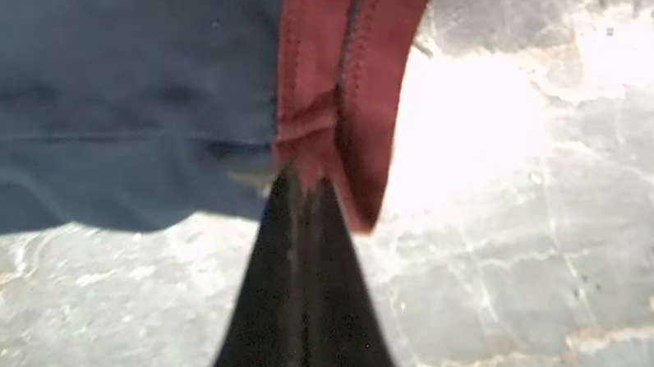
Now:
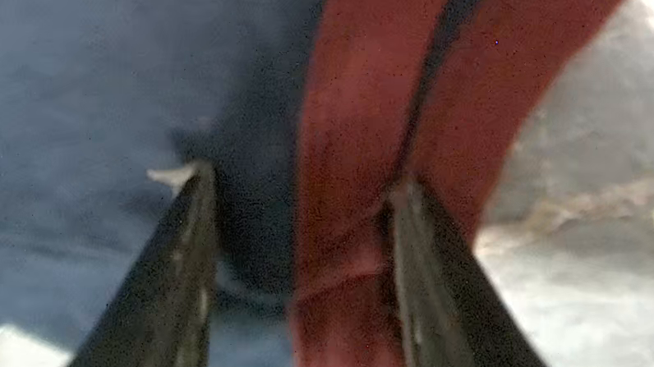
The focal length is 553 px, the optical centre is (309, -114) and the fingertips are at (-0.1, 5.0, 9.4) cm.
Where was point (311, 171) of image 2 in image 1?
[285, 61]
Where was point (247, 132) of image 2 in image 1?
[244, 33]
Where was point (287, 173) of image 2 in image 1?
[270, 69]
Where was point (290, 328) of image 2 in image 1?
[273, 157]
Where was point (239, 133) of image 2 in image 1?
[238, 33]
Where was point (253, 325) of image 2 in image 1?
[249, 159]
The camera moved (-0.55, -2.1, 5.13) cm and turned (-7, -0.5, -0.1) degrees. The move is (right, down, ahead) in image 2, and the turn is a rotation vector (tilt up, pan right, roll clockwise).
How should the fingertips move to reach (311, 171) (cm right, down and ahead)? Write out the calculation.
Match in image 1: (285, 61)
Lens distortion: small
Corrected for the turn = (285, 61) rotated by (7, 0.5, 0.1) degrees = (290, -11)
Parallax in y = -11 − 171 = -182 px
Pixels from centre = -11 − (-114) = 103 px
Depth = (focal length × move down − pixels from centre × move ahead) / parallax = (553 × (-2.1) − 103 × 5.13) / (-182) = (-1161.3 − 528.39) / (-182) = -1689.69 / (-182) = 9.3 cm
Right of the camera ≈ 0.0 cm
Down from the camera ≈ 4.5 cm
Offset = (right, down, depth) − fingertips = (0.0, 4.5, 9.3) − (-0.1, 5.0, 9.4) = (0.1, -0.5, -0.1) cm
Between the fingers? yes
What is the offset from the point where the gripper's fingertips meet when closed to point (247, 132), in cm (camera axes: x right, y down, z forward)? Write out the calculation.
Match in image 1: (244, 33)
Lens distortion: small
Corrected for the turn = (244, 33) rotated by (7, 0.5, 0.1) degrees = (250, -38)
Parallax in y = -38 − 132 = -170 px
Pixels from centre = -38 − (-114) = 76 px
Depth = (focal length × move down − pixels from centre × move ahead) / parallax = (553 × (-2.1) − 76 × 5.13) / (-170) = (-1161.3 − 389.88) / (-170) = -1551.18 / (-170) = 9.1 cm
Right of the camera ≈ -1.0 cm
Down from the camera ≈ 3.8 cm
Offset = (right, down, depth) − fingertips = (-1.0, 3.8, 9.1) − (-0.1, 5.0, 9.4) = (-0.9, -1.2, -0.3) cm
Between the fingers? maybe
